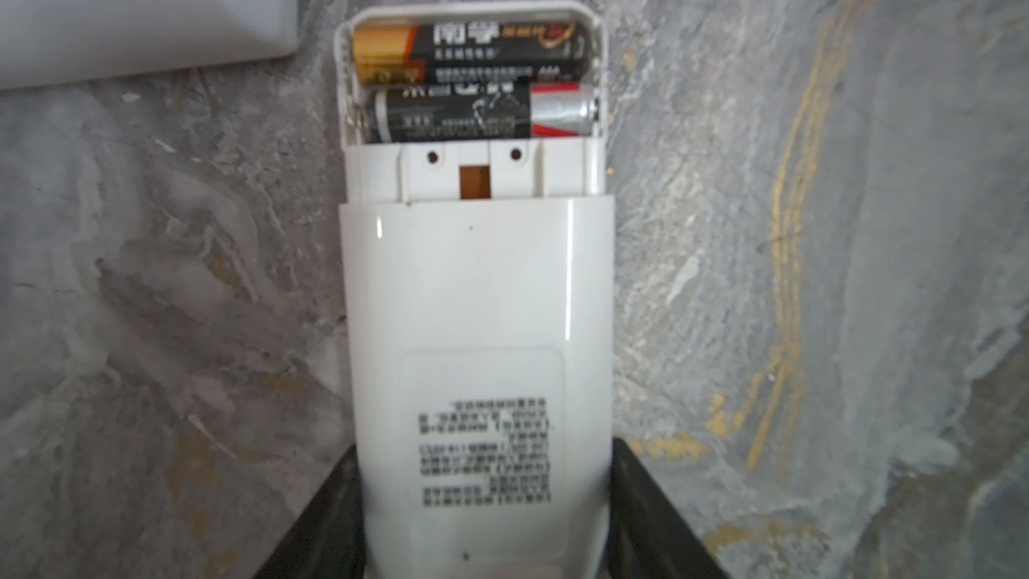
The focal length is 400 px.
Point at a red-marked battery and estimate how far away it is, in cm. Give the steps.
Location: (470, 111)
Edge pixels: (370, 114), (597, 107)
Apparent size = sqrt((597 - 370)^2 + (114 - 107)^2) = 227 px
Actual size ≈ 4.2 cm
Distance = focal length * actual size / apparent size = 400 * 4.2 / 227 = 7.4 cm
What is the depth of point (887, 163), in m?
0.089
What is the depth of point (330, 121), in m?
0.089
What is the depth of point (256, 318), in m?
0.094
